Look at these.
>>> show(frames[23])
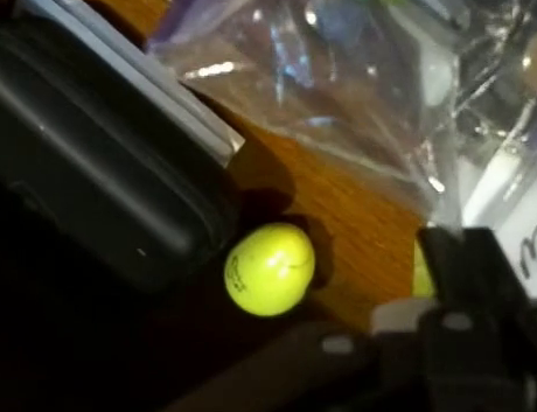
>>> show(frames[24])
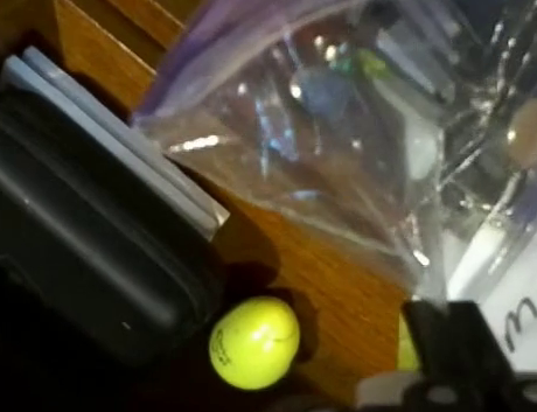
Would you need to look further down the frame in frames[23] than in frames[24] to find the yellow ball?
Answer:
No.
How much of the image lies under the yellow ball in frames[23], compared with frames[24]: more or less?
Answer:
More.
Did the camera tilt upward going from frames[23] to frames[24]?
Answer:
Yes.
